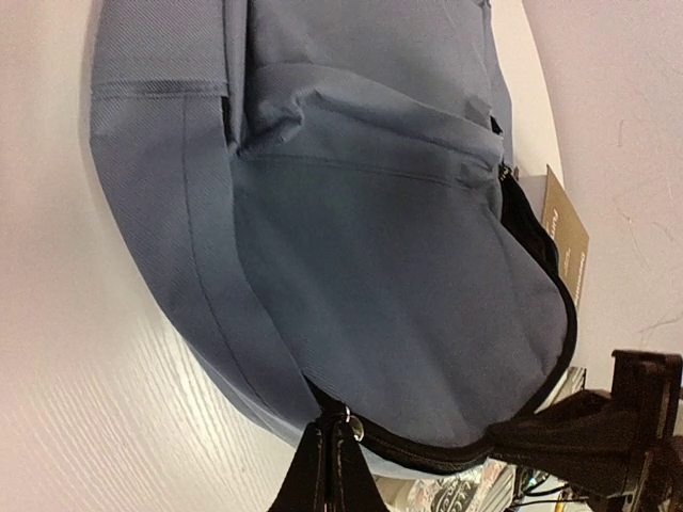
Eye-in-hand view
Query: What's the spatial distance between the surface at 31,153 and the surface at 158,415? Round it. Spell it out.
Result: Six inches.
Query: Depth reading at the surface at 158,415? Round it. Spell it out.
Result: Six inches.
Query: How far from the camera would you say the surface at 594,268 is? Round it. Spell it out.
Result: Twenty-one inches.
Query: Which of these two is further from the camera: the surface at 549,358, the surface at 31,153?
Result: The surface at 549,358.
